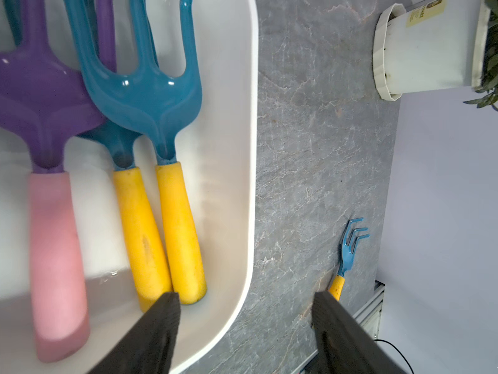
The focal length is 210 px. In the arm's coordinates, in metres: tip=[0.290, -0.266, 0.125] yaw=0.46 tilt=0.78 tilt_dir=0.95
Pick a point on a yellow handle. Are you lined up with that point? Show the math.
Yellow handle: pixel (185, 259)
Spot straight below the gripper: (172, 246)
Error right in the image ≈ 0.008 m
Error up in the image ≈ -0.009 m
Image right, in the arm's axes = (cos(yaw), sin(yaw)) = (cos(0.46), sin(0.46)) = (0.896, 0.444)
Image up, in the arm's axes = (-sin(yaw), cos(yaw)) = (-0.444, 0.896)
Move = error right × image right + error up × image up = 0.008 × (0.896, 0.444) + (-0.009) × (-0.444, 0.896) = (0.011, -0.005) m
New position = tip + move = (0.290, -0.266) + (0.011, -0.005) = (0.301, -0.271) m
Length of the move = √(0.011² + (-0.005)²) = 0.012 m
Lined up (within 0.02 m)? 0.012 < 0.02, so yes
